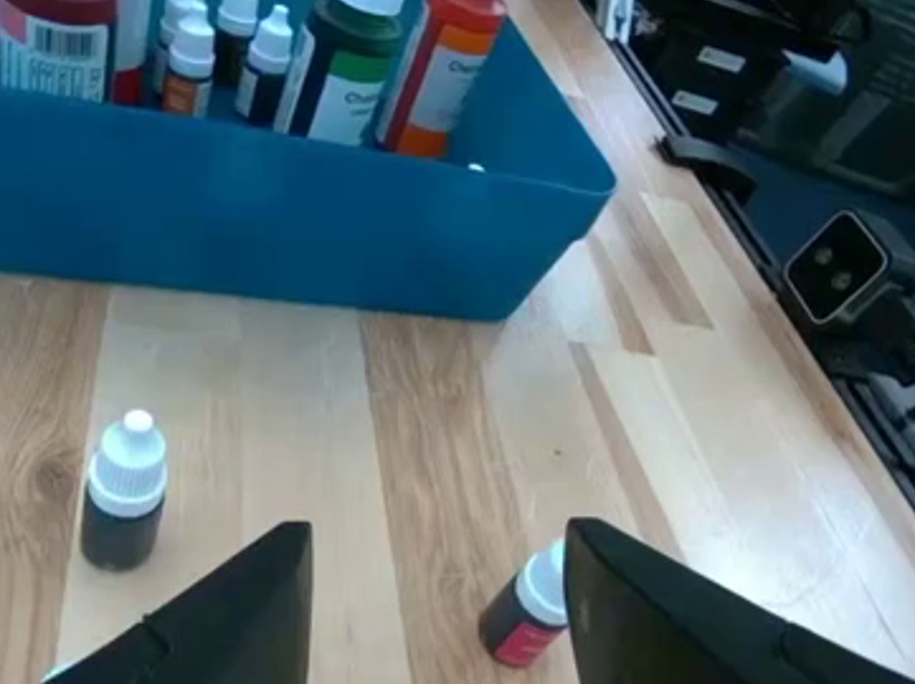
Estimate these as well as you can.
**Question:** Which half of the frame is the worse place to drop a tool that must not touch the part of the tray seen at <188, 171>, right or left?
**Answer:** left

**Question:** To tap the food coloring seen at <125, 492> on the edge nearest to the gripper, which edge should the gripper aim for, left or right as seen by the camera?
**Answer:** right

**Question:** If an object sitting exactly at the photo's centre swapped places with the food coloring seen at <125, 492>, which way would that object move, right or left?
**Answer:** left

